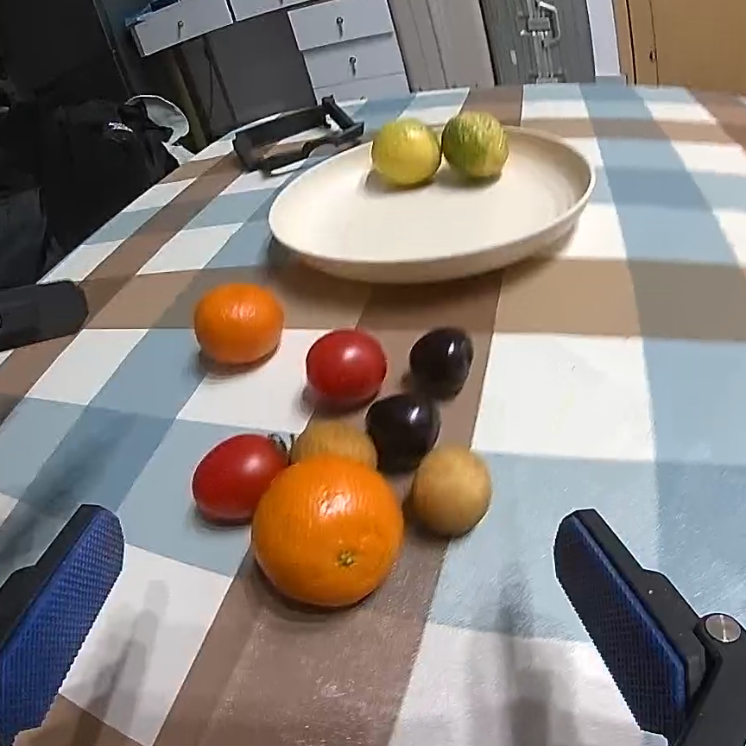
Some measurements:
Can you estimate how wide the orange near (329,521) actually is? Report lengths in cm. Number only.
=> 3.9
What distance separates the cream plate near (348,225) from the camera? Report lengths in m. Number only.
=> 0.329
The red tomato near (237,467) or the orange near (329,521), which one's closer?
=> orange
